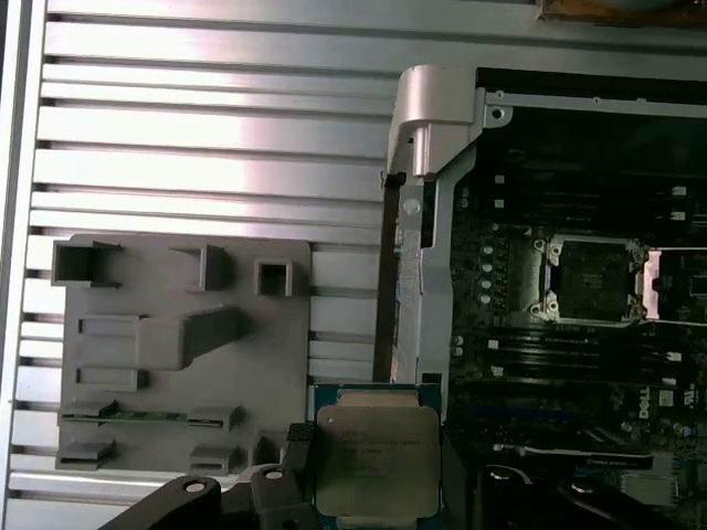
In camera coordinates, the spot at pixel column 41, row 166 has a depth of 40 cm.
The camera sees the spot at pixel column 234, row 46 at a depth of 40 cm.
Relative to the camera, the spot at pixel column 28, row 145 sits at a depth of 40 cm.
As far as I can tell, the spot at pixel column 85, row 168 is 40 cm from the camera.
The spot at pixel column 190, row 184 is at a depth of 40 cm.
Looking through the camera, the spot at pixel column 523, row 387 is about 37 cm away.
The depth of the spot at pixel column 88, row 381 is 38 cm.
Between the spot at pixel column 28, row 145 and the spot at pixel column 234, row 46, the distance is 21 cm.
